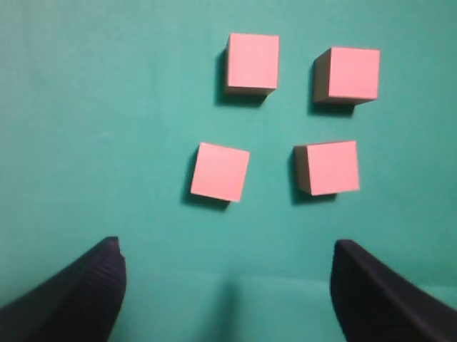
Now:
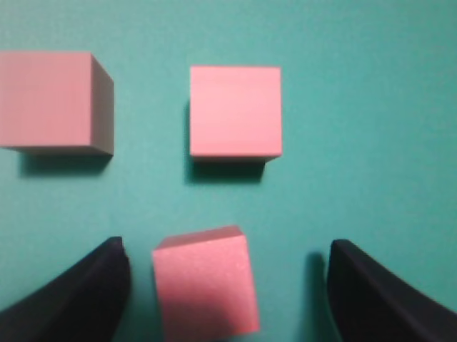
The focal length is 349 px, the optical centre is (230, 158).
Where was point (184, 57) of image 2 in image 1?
[310, 36]
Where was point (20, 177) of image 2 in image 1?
[214, 105]
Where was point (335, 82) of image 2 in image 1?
[401, 58]
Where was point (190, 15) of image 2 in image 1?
[315, 9]
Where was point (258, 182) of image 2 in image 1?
[350, 117]
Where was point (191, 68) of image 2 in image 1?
[332, 48]
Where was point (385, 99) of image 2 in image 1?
[430, 71]
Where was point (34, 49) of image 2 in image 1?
[221, 27]
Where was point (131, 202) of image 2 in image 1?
[276, 124]
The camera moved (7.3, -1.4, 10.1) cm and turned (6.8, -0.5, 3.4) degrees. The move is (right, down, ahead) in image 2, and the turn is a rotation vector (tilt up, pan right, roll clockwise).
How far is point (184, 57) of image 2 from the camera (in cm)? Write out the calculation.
In image 1: (310, 36)
Lens distortion: small
Without the rotation = (310, 36) rotated by (-6.8, 0.5, -3.4) degrees = (304, 76)
Shift in x = 304 - 184 = 120 px
Pixels from centre = 304 - 230 = 74 px
Depth = (focal length * move right - pixels from centre * move ahead) / shift = (349 * 7.3 - 74 * 10.1) / 120 = (2547.7 - 747.4) / 120 = 1800.3 / 120 = 15.0 cm
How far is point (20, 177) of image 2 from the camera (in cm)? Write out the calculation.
In image 1: (214, 105)
Lens distortion: small
Without the rotation = (214, 105) rotated by (-6.8, 0.5, -3.4) degrees = (215, 148)
Shift in x = 215 - 20 = 195 px
Pixels from centre = 215 - 230 = -15 px
Depth = (focal length * move right - pixels from centre * move ahead) / shift = (349 * 7.3 - (-15) * 10.1) / 195 = (2547.7 - (-151.5)) / 195 = 2699.2 / 195 = 13.8 cm
